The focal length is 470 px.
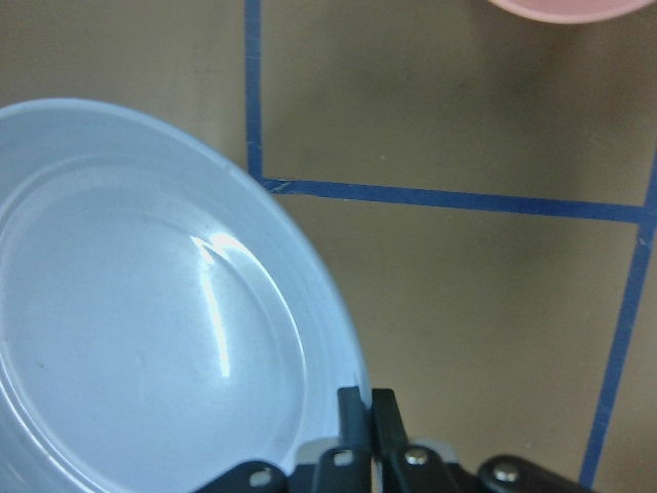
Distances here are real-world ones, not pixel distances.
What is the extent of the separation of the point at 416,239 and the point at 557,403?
0.145 meters

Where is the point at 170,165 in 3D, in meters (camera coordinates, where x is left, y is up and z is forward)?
(0.056, 0.026, 0.162)

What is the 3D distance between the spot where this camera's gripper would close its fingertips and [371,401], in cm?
1.4

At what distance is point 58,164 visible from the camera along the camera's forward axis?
0.168m

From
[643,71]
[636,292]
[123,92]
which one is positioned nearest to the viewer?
[643,71]

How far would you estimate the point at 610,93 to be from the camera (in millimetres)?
260

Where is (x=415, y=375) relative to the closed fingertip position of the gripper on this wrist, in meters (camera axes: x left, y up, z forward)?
(-0.044, -0.030, 0.164)

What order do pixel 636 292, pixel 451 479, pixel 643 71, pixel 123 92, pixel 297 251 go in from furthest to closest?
pixel 123 92, pixel 636 292, pixel 643 71, pixel 297 251, pixel 451 479

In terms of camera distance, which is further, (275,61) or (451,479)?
(275,61)

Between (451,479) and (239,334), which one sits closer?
(451,479)

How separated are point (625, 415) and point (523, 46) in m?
0.241

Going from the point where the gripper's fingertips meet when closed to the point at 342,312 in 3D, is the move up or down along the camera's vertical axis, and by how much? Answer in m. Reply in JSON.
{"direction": "up", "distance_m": 0.034}

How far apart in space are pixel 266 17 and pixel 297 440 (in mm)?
232

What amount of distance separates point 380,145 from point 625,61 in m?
0.139

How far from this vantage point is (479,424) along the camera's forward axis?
0.326 metres

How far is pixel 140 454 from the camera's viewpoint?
0.723ft

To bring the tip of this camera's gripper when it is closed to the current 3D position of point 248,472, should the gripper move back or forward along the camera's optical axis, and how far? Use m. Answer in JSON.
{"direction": "back", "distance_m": 0.055}

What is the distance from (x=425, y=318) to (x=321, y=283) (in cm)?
15.4

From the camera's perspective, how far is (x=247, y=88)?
29.3 cm

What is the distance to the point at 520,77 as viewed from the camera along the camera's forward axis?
0.266 metres

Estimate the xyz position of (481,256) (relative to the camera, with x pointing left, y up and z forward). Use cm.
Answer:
(-9.2, -0.8, 29.5)

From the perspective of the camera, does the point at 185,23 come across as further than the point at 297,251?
Yes

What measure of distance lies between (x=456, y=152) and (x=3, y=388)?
0.860 ft

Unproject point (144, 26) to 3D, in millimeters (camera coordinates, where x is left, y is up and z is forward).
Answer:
(118, 134, 293)

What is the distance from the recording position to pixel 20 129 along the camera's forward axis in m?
0.157

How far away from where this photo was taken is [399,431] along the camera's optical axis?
0.421 feet

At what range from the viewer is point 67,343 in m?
0.208
